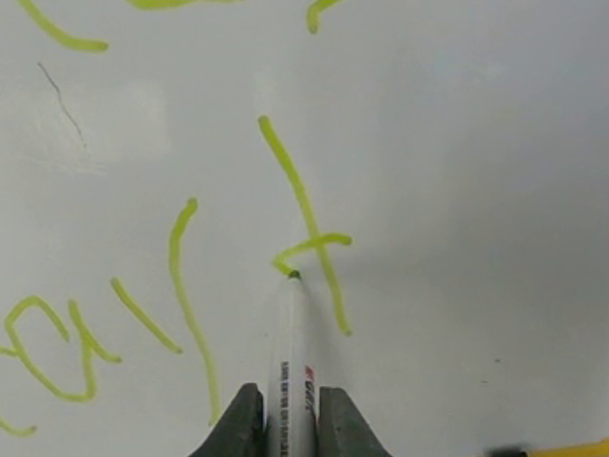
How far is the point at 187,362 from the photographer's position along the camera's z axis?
8.65 inches

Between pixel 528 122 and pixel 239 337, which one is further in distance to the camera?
pixel 239 337

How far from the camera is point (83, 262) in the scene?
20.7cm

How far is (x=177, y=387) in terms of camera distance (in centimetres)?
22.4

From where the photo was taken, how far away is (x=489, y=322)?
205 millimetres

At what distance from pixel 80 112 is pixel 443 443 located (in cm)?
13.8

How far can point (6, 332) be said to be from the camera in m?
0.221

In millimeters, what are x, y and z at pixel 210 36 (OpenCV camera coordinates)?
(-21, -43, 177)

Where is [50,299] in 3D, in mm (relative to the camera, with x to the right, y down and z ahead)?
(-72, 20, 214)

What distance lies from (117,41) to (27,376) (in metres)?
0.109

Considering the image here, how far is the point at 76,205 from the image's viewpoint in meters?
0.199

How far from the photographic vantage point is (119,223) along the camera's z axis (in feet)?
0.659

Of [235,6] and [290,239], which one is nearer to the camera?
[235,6]

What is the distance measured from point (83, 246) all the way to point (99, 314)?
2.2cm

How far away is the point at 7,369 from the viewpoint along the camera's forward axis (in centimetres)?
22.8

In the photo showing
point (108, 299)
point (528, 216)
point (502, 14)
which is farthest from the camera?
point (108, 299)

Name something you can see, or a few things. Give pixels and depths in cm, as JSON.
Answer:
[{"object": "slim white marker", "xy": [286, 360], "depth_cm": 13.3}]

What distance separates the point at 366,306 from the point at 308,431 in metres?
0.092
